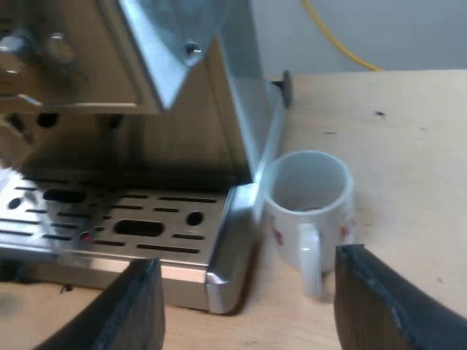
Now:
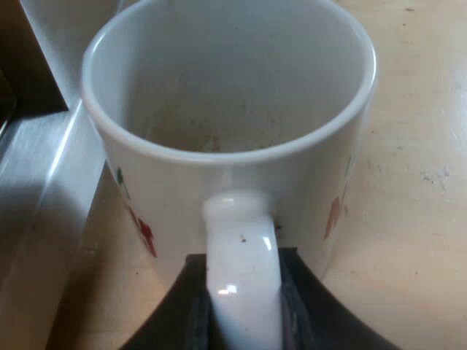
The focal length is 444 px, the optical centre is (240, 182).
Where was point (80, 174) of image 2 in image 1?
[258, 207]
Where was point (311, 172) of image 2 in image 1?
[341, 217]
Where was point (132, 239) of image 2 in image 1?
[273, 234]
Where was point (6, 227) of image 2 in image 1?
[239, 224]
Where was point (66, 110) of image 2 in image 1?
[254, 181]
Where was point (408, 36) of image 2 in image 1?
[421, 144]
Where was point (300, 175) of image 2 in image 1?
[337, 217]
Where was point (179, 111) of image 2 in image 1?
[298, 187]
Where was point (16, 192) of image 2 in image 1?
[240, 212]
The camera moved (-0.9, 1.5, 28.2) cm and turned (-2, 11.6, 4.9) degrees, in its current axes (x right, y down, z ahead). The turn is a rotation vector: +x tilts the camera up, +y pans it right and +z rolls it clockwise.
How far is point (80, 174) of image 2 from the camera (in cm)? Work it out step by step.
Same point in image 1: (258, 207)
Lens distortion: small
Without the rotation = (258, 207) rotated by (2, -11.6, -4.9) degrees = (169, 194)
Shift in x = 169 − 80 = 89 px
Pixels from centre = 169 − 240 = -71 px
Depth = (focal length × move right − pixels from centre × move ahead) ÷ shift = (444 × (-0.9) − (-71) × 28.2) ÷ 89 = (-399.6 − (-2002.2)) ÷ 89 = 1602.6 ÷ 89 = 18.0 cm
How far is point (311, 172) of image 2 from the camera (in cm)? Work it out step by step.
Same point in image 1: (341, 217)
Lens distortion: small
Without the rotation = (341, 217) rotated by (2, -11.6, -4.9) degrees = (251, 196)
Shift in x = 251 − 311 = -60 px
Pixels from centre = 251 − 240 = 11 px
Depth = (focal length × move right − pixels from centre × move ahead) ÷ shift = (444 × (-0.9) − 11 × 28.2) ÷ (-60) = (-399.6 − 310.2) ÷ (-60) = -709.8 ÷ (-60) = 11.8 cm
